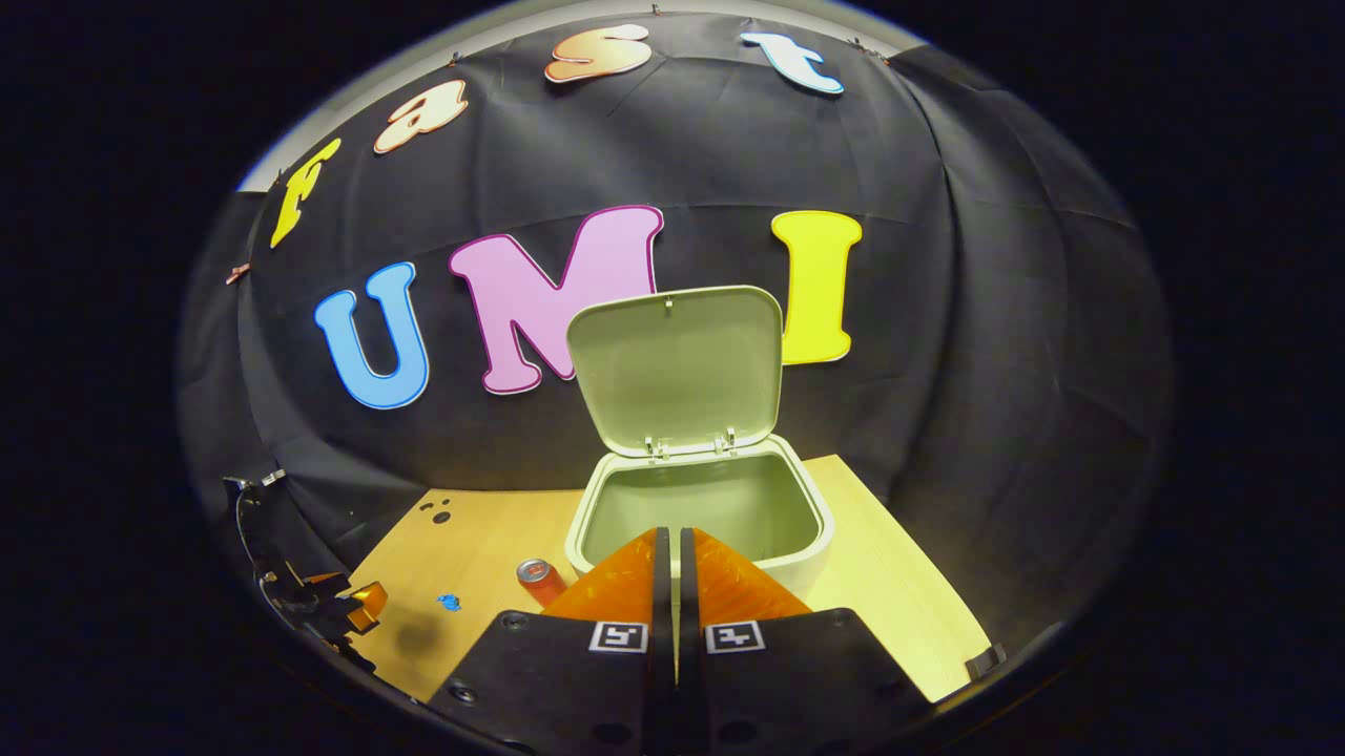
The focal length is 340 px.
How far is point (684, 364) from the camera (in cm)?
32.6
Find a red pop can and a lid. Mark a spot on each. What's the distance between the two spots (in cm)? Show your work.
Red pop can: at (539, 579), depth ≈ 37.1 cm
Lid: at (675, 350), depth ≈ 31.9 cm
Gap in the image plane ≈ 38.9 cm
Depth gap = 37.1 - 31.9 = 5.2 cm
Total distance = √(gap in the image plane² + depth gap²) = √(38.9² + 5.2²) = 39.2 cm
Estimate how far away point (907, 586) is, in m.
0.34
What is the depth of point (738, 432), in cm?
36.0
